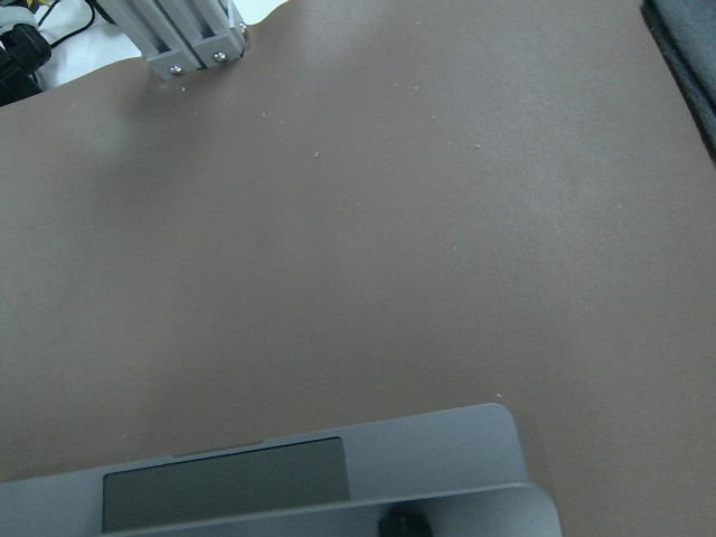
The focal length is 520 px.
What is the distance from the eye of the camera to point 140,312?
320 millimetres

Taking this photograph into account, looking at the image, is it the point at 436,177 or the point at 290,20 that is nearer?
the point at 436,177

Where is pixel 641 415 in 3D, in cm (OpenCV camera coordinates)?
(13.2, 7.0, 24.2)

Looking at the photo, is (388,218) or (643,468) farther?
(388,218)

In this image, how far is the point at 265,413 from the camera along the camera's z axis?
0.283 m

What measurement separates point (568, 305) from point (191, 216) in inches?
9.13

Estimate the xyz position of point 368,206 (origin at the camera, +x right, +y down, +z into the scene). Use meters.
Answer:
(0.005, -0.036, 0.307)

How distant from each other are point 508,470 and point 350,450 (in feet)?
0.249

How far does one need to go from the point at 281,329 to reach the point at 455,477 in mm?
122

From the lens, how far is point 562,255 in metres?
0.273

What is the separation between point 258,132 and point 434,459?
228mm

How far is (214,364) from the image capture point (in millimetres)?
298

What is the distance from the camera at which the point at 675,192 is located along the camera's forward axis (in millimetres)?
270

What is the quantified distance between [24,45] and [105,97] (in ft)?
0.635

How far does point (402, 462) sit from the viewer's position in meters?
0.251

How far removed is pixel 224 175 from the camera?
0.338m

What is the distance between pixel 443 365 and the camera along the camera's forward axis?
269 millimetres

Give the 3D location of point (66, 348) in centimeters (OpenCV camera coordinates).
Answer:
(-18.4, 5.1, 32.4)

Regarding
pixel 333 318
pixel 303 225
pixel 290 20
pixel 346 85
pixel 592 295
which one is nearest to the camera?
pixel 592 295

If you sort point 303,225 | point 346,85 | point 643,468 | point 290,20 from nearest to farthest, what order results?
point 643,468 < point 303,225 < point 346,85 < point 290,20

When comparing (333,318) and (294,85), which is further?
(294,85)

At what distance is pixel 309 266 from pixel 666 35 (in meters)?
0.244

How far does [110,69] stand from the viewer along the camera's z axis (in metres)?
0.387
